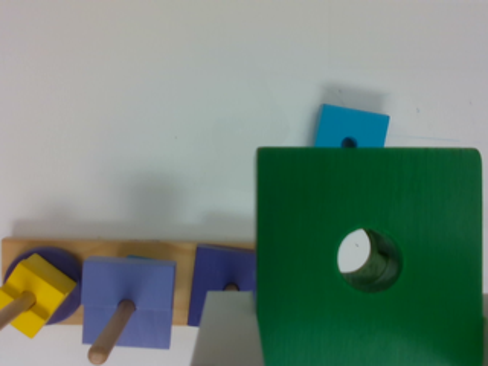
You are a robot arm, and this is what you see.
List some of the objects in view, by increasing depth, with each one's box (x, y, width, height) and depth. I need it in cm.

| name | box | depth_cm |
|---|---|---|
| blue square block | [82, 256, 93, 93] | 40.2 |
| yellow block | [0, 255, 76, 84] | 42.2 |
| purple round block | [5, 247, 77, 78] | 45.0 |
| blue square block | [188, 244, 68, 82] | 46.0 |
| blue square block | [316, 104, 73, 44] | 46.4 |
| wooden peg board | [2, 238, 196, 87] | 47.3 |

